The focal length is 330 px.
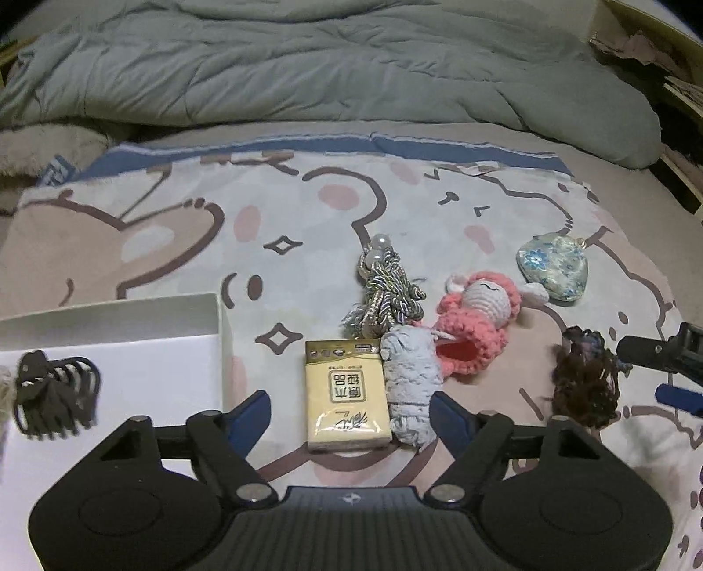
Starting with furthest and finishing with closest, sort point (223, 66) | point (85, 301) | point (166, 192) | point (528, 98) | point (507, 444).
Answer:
point (528, 98)
point (223, 66)
point (166, 192)
point (85, 301)
point (507, 444)

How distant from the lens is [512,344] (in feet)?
0.913

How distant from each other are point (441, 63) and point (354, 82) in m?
0.201

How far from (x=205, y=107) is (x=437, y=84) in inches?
17.15

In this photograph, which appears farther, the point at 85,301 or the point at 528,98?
the point at 528,98

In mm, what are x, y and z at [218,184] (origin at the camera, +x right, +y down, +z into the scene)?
(-153, -158, 336)

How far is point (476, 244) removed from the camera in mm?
343

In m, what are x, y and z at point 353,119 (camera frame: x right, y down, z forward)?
(0.005, -0.363, 0.512)

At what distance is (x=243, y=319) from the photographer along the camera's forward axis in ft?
0.859

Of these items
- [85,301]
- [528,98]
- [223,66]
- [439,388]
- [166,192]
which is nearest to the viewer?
[439,388]

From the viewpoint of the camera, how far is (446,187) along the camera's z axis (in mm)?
391

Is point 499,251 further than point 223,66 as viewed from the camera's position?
No

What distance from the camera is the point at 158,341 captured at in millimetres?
240

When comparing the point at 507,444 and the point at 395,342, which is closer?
the point at 507,444

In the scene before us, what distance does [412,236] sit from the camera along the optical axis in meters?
0.335

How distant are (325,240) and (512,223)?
0.245 metres

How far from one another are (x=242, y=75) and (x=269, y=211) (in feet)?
1.080

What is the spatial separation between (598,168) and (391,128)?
55.7cm

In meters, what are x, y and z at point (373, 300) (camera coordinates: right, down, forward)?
(0.018, -0.015, 0.250)

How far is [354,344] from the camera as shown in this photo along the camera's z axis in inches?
9.05

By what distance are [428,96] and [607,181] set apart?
0.473 metres

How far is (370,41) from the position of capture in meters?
0.552

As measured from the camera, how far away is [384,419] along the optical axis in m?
0.203
